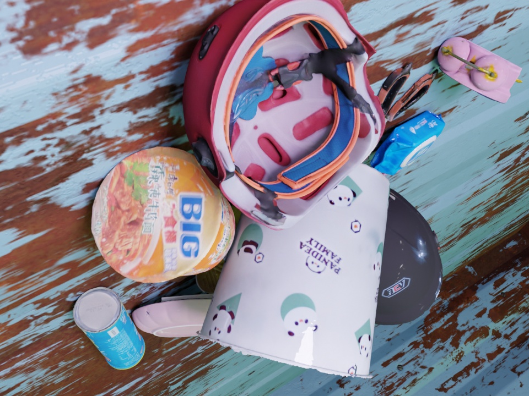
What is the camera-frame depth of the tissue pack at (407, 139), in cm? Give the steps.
Opposite edges: (380, 172), (438, 114)
Physical size parallel to the image plane: about 15.0 cm
Size in the image = sqrt((438 - 380)^2 + (172 - 114)^2) = 82 px
Focal length: about 510 px
Depth = focal length * physical size / size in the image = 510 * 15.0 / 82 = 93.3 cm
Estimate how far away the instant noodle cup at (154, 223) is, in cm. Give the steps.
Opposite edges: (91, 214), (234, 215)
Physical size parallel to the image plane: about 16.8 cm
Size in the image = sqrt((234 - 91)^2 + (215 - 214)^2) = 143 px
Depth = focal length * physical size / size in the image = 510 * 16.8 / 143 = 59.9 cm
